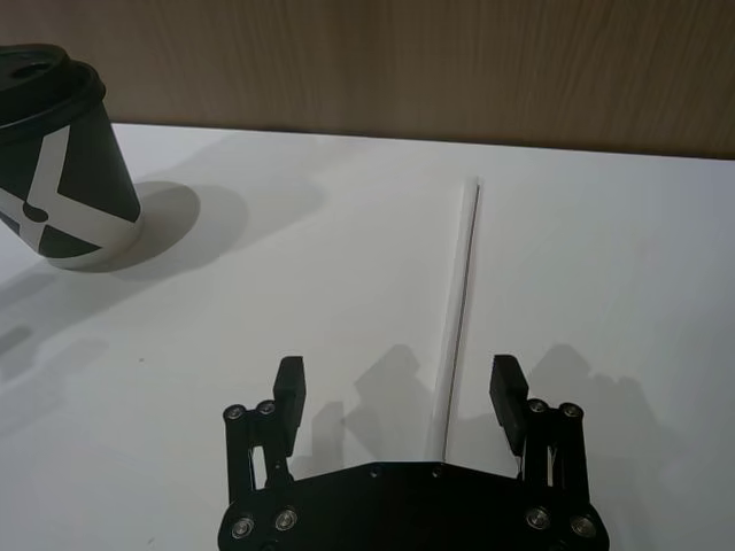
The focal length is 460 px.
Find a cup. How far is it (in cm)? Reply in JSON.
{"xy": [70, 201], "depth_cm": 24.2}
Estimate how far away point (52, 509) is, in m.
0.17
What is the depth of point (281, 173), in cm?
34.1
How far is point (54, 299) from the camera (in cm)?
25.7
